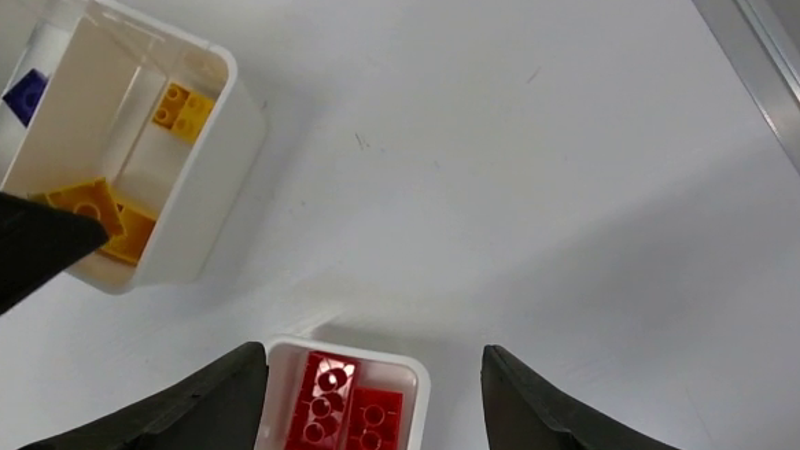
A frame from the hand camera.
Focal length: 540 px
The forward distance from the fingertips along the gripper's pointing direction to the purple brick located at (x=21, y=99) is 10 inches.
I need to move sideways to line up with the purple brick located at (x=21, y=99), and the move is 10 inches to the left.
